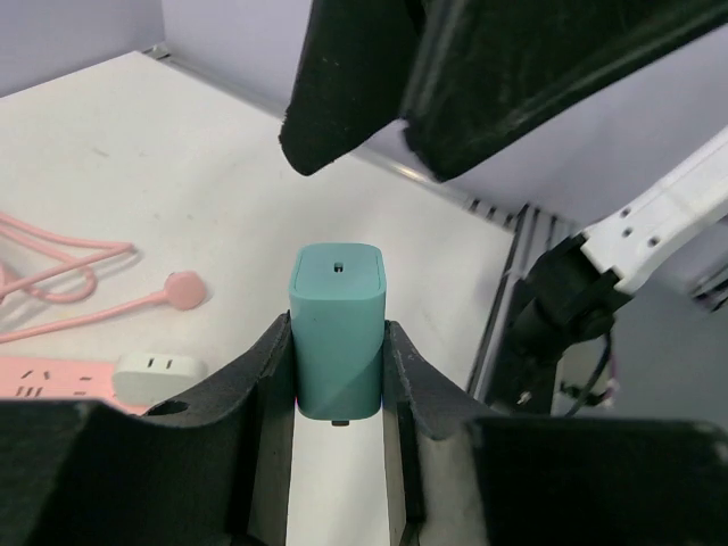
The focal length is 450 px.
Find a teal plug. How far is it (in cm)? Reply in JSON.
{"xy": [337, 290], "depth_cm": 12.1}
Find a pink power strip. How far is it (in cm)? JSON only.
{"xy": [29, 380], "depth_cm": 34.2}
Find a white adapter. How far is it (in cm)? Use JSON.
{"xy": [148, 378], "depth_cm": 31.7}
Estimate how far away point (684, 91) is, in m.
0.545
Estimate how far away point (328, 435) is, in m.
0.399
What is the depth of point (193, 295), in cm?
44.2
